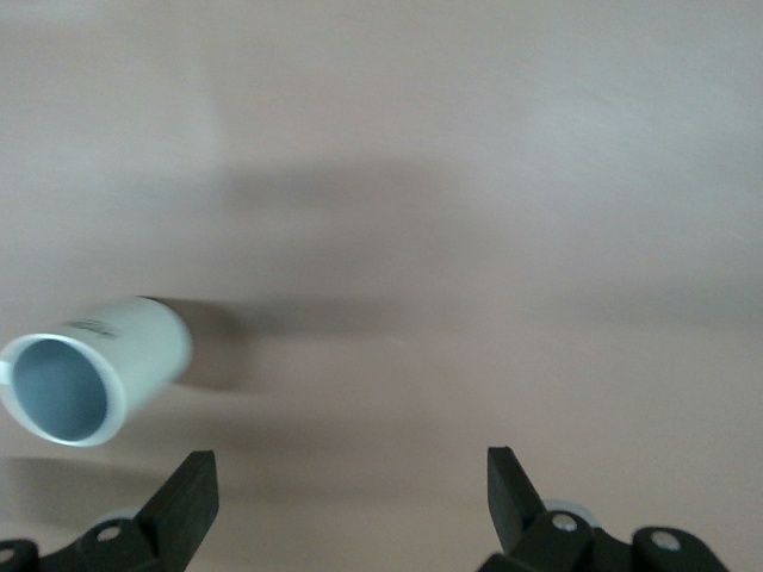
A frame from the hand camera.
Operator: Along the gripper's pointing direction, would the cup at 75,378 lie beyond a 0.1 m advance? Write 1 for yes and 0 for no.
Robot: 1
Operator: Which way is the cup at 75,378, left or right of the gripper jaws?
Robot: My answer: left.
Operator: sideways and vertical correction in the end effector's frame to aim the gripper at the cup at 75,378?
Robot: Shift 0.220 m to the left and 0.029 m down.
